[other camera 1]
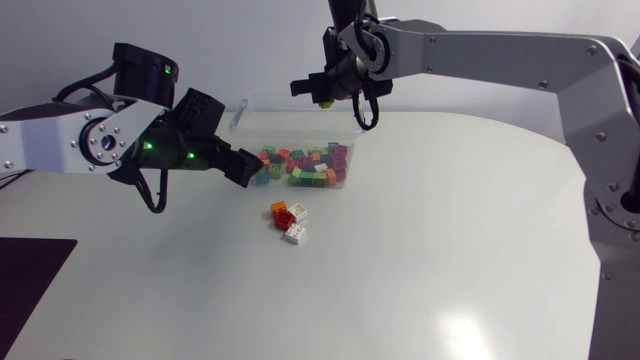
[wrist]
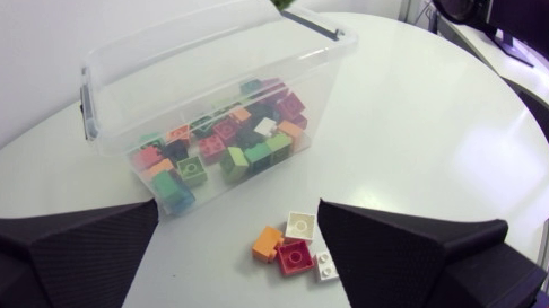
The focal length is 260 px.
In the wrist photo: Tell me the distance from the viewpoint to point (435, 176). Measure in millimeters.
Roughly 351 millimetres from the viewpoint.
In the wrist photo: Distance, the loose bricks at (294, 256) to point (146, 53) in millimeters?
Around 302 millimetres, point to point.
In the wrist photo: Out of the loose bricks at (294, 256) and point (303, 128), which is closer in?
The loose bricks at (294, 256), I think.
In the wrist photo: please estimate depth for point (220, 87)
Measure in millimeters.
Its depth is about 180 millimetres.
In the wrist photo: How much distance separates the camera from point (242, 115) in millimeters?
The depth is 231 millimetres.
